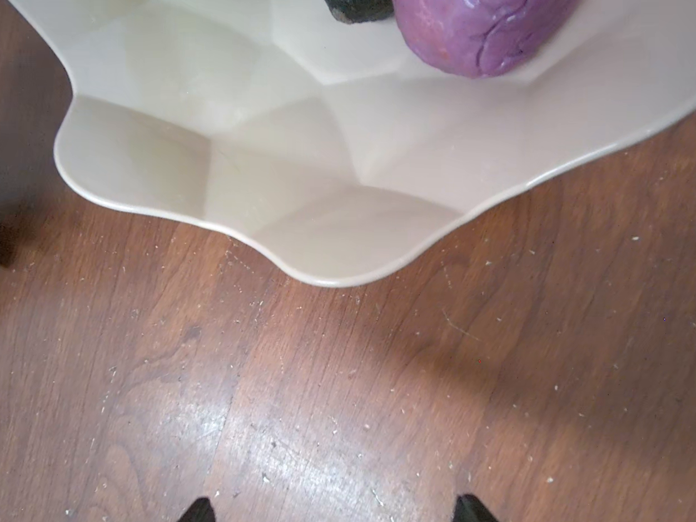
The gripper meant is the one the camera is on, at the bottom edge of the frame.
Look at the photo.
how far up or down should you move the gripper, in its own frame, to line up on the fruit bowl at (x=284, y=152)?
It's 0.070 m up.
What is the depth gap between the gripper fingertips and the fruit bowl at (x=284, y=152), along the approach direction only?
0.109 m in the pointing direction.
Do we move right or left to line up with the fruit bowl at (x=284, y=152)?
Pretty sure it's left.
